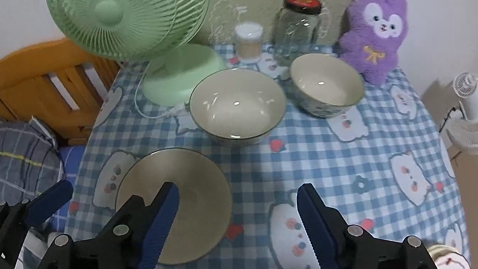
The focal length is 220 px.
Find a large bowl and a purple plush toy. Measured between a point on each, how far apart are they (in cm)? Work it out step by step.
Large bowl: at (238, 106), depth: about 32.9 cm
Purple plush toy: at (373, 39), depth: about 33.7 cm
Difference across the image: about 30.0 cm
Depth difference = 33.7 - 32.9 = 0.8 cm
Distance = sqrt(difference across the image^2 + depth difference^2) = sqrt(30.0^2 + 0.8^2) = 30.0 cm
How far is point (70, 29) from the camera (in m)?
0.185
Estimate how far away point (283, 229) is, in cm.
25.2
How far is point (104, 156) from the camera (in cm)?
31.2
